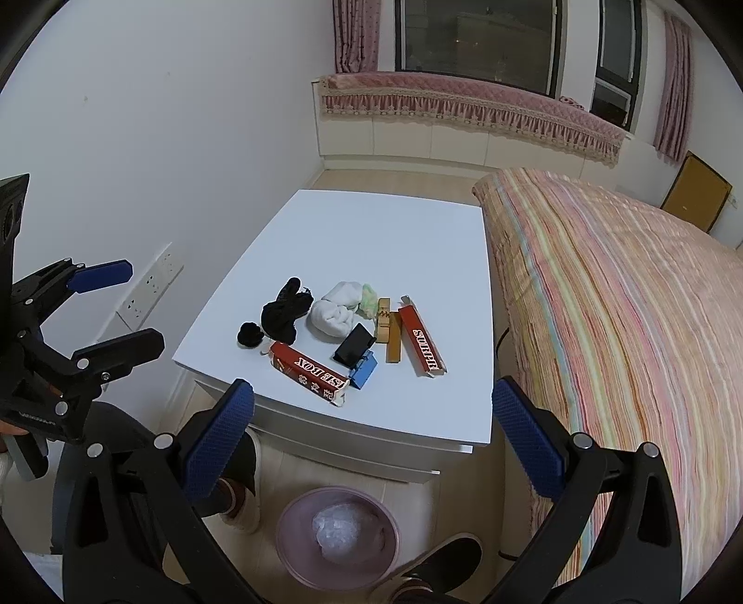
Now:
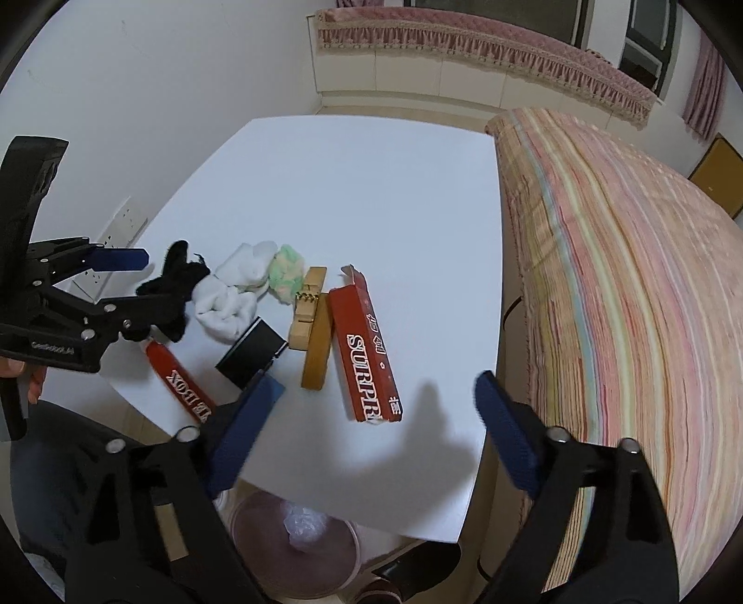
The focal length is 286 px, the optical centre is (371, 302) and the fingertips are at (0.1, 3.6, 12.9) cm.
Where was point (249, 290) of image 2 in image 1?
[350, 308]
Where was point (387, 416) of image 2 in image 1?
[440, 367]
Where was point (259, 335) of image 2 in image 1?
[359, 334]
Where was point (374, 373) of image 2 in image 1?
[431, 348]
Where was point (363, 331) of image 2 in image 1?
[421, 328]
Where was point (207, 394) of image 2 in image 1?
[330, 368]
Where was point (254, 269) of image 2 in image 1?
[357, 295]
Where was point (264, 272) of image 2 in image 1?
[361, 298]
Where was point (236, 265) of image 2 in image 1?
[344, 293]
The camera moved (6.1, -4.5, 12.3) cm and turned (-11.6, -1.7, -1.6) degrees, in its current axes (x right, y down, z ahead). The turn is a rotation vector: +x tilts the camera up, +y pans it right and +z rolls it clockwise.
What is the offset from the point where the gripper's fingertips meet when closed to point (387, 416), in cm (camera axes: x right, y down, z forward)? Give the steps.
In image 1: (440, 367)
Lens distortion: small
Without the rotation = (440, 367) rotated by (11.6, 1.7, 1.6) degrees = (446, 310)
Disparity in y = 310 - 416 = -106 px
Pixels from centre = 310 - 302 = 8 px
Depth = (focal length * move down - pixels from centre * move ahead) / disparity = (286 * (-4.5) - 8 * 12.3) / (-106) = (-1287 - 98.4) / (-106) = -1385.4 / (-106) = 13.1 cm
Right of the camera ≈ 0.8 cm
Down from the camera ≈ 5.5 cm
Offset = (right, down, depth) - fingertips = (0.8, 5.5, 13.1) - (0.1, 3.6, 12.9) = (0.7, 1.9, 0.2) cm
Between the fingers? no
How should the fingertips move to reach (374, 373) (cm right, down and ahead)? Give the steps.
In image 1: (431, 348)
Lens distortion: small
Without the rotation = (431, 348) rotated by (11.6, 1.7, 1.6) degrees = (439, 292)
Disparity in y = 292 - 373 = -81 px
Pixels from centre = 292 - 302 = -10 px
Depth = (focal length * move down - pixels from centre * move ahead) / disparity = (286 * (-4.5) - (-10) * 12.3) / (-81) = (-1287 - (-123)) / (-81) = -1164 / (-81) = 14.4 cm
Right of the camera = (x - centre x) * depth / focal length = (374 - 371) * 14.4 / 286 = 0.2 cm
Down from the camera = (y - centre y) * depth / focal length = (373 - 302) * 14.4 / 286 = 3.6 cm
Offset = (right, down, depth) - fingertips = (0.2, 3.6, 14.4) - (0.1, 3.6, 12.9) = (0.1, 0.0, 1.5) cm
Between the fingers? maybe
